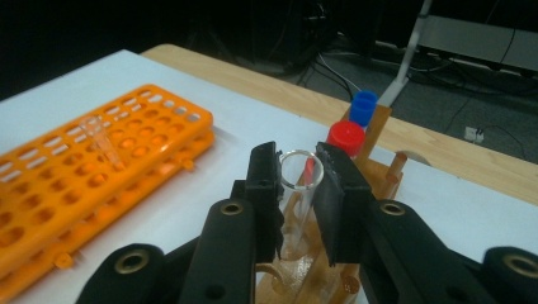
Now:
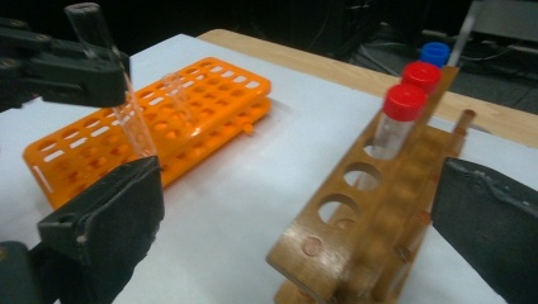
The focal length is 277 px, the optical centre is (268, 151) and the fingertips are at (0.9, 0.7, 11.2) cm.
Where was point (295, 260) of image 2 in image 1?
out of view
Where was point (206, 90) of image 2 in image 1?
[143, 122]
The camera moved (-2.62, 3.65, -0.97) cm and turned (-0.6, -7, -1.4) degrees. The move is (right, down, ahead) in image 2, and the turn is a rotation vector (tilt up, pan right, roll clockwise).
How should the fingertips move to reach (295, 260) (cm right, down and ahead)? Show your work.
Same point in image 1: out of view, so can't triangulate
Depth ≈ 13.5 cm
Right of the camera = (x − centre x) × depth / focal length = (295 − 268) × 13.5 / 277 = 1.3 cm
Down from the camera = (y − centre y) × depth / focal length = (260 − 151) × 13.5 / 277 = 5.3 cm
Offset = (right, down, depth) − fingertips = (1.3, 5.3, 13.5) − (0.9, 0.7, 11.2) = (0.4, 4.6, 2.3) cm
Between the fingers? no
